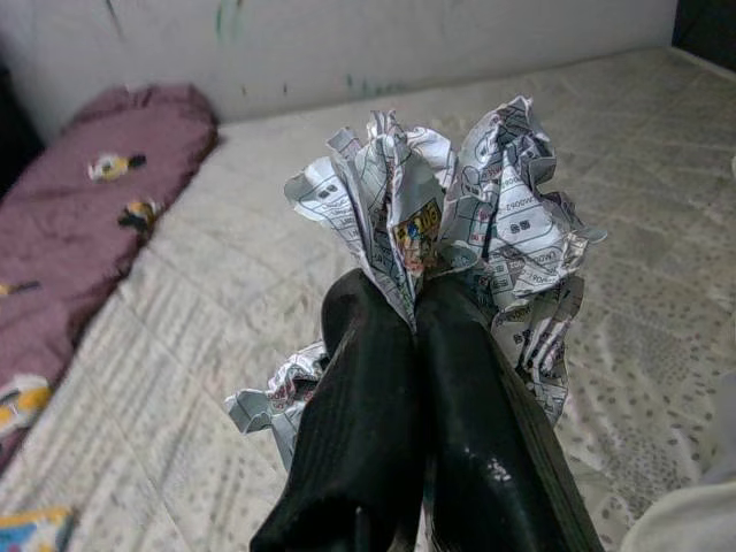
**Camera distance of the point at (488, 290)?**
10.1 centimetres

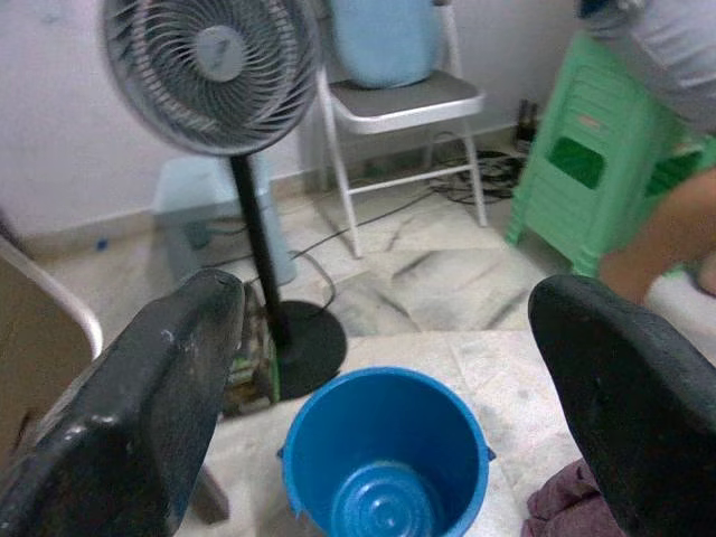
**Camera distance of the point at (157, 84)?**
55.2 centimetres

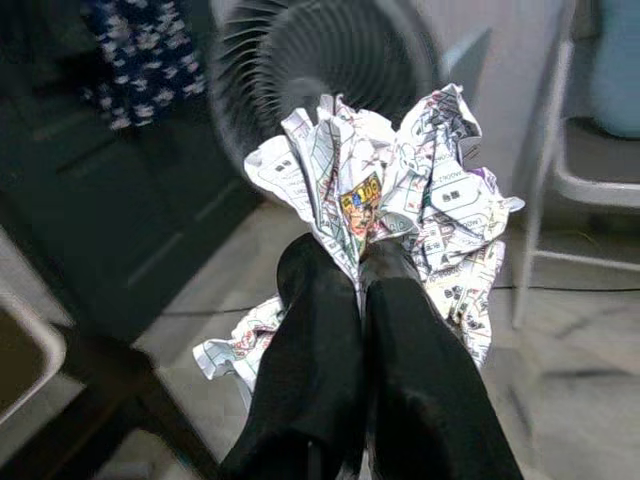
**Camera distance of the point at (535, 194)?**
85.1 centimetres

